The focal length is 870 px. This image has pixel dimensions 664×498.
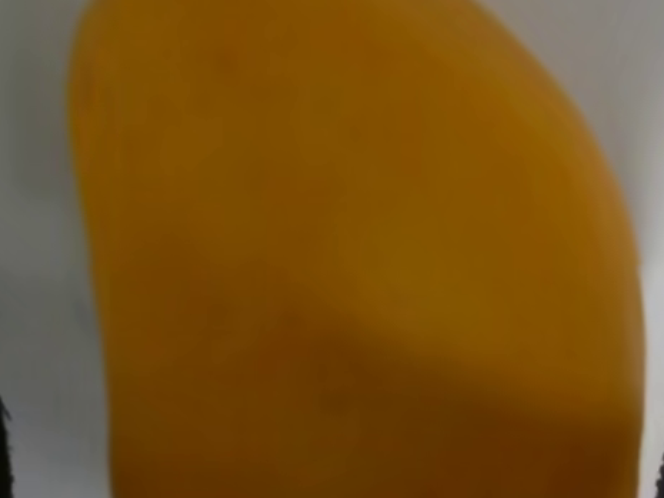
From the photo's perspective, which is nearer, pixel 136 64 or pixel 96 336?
pixel 136 64

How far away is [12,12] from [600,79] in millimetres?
80

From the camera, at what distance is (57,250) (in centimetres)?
13.0

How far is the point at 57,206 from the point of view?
127 millimetres

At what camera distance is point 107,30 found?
11.0cm

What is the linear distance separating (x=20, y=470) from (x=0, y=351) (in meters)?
0.024

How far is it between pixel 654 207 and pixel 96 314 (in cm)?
8.7

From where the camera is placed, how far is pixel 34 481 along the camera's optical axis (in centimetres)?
15.0

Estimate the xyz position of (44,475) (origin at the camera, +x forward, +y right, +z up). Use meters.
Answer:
(0.150, -0.049, -0.039)

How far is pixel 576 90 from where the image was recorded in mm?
123

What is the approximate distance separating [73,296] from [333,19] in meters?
0.060

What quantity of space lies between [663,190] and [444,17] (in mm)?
44

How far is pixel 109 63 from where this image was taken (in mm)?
110

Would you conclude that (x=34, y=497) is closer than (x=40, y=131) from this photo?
No

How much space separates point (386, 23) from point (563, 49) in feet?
0.089

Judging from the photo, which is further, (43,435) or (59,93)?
(43,435)

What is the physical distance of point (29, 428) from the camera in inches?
5.71

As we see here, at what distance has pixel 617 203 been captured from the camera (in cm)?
12.7

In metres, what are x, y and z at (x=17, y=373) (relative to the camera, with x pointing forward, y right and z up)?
(0.140, -0.050, -0.020)

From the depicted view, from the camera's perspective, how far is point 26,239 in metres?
0.129

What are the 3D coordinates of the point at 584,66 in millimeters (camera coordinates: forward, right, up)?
(122, 35, 25)
